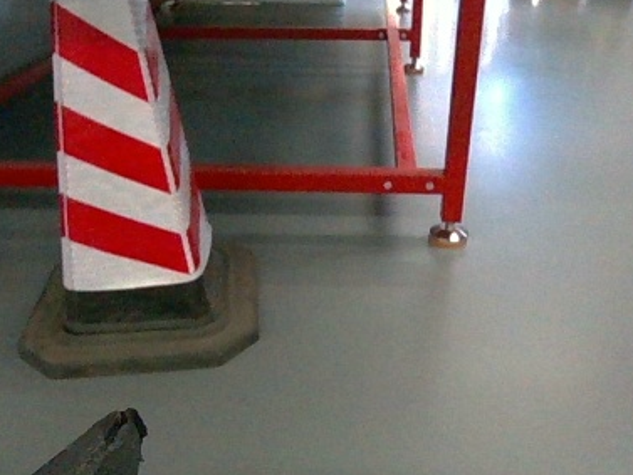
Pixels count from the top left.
Input: How far is the spot at pixel (245, 381) to the spot at pixel (130, 289)?
A: 228 mm
B: 451 mm
C: 321 mm
Output: A: 228 mm
Input: What is the depth value of the spot at pixel (245, 381)?
A: 4072 mm
B: 1997 mm
C: 979 mm
D: 8305 mm
Output: C: 979 mm
Input: How far into the scene is the spot at pixel (69, 88), counting from the camera?
A: 202 mm
B: 922 mm
C: 432 mm
Output: B: 922 mm
Input: am i right that the spot at pixel (447, 311) is further from camera than the spot at pixel (91, 395)
A: Yes
B: No
Output: A: Yes
Input: Depth reading at the spot at pixel (460, 173)?
A: 2116 mm
B: 465 mm
C: 1277 mm
D: 770 mm
Output: C: 1277 mm
